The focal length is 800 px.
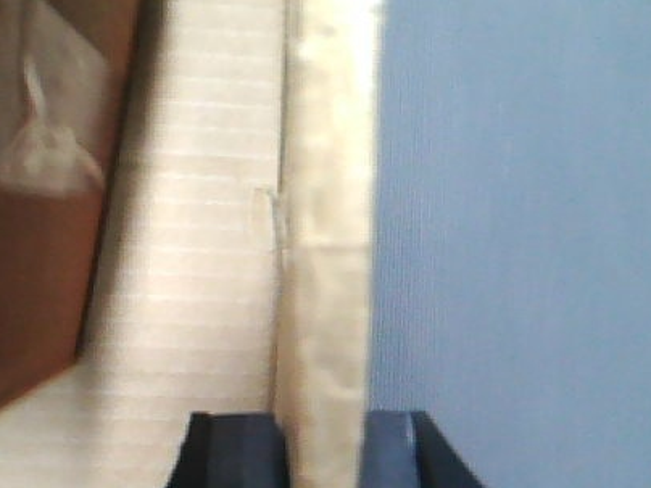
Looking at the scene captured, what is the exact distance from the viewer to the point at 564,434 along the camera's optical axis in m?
0.407

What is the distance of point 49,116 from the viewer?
0.169 metres

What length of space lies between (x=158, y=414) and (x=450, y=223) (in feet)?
0.699

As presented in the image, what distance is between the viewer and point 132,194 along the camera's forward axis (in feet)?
0.848

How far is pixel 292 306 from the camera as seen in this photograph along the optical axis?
3.48 inches

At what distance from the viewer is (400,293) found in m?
0.383

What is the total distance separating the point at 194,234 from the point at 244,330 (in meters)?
0.036

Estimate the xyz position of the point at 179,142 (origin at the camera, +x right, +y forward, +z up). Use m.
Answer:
(-0.049, 0.264, 0.034)

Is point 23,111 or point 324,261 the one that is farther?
point 23,111

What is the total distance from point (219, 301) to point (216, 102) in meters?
0.068

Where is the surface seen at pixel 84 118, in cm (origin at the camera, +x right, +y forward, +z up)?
(-5.9, 19.3, 3.1)

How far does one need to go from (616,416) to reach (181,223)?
26.2 cm

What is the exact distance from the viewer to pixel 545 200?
0.440m

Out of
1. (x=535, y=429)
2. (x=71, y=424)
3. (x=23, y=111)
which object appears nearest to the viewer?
(x=23, y=111)

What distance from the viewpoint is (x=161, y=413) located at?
25.4 centimetres

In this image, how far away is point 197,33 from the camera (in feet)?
0.883

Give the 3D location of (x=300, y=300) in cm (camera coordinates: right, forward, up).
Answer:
(-0.3, 8.7, -0.6)

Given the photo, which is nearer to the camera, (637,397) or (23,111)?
(23,111)

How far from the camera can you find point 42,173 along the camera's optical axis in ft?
0.564

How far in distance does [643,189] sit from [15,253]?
37.0cm

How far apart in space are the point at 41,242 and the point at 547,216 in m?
0.317

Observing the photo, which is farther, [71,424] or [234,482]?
[71,424]

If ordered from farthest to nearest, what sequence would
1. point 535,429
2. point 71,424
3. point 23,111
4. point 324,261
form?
point 535,429 > point 71,424 > point 23,111 > point 324,261
